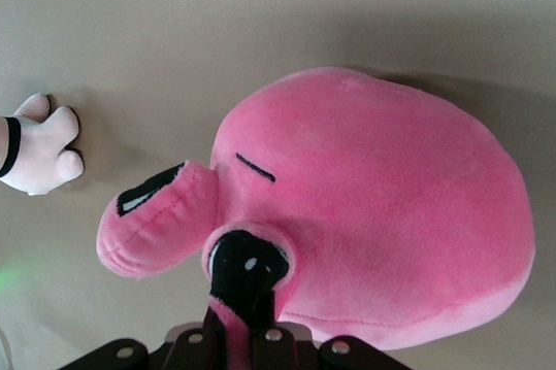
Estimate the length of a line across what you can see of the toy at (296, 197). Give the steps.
True size ≈ 13.4 cm
Edges: (231, 111), (409, 346)
Size in the image = √((409 - 231)² + (346 - 111)²) = 295 px
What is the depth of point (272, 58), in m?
0.327
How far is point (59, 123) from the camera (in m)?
0.473
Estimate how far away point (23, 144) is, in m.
0.451
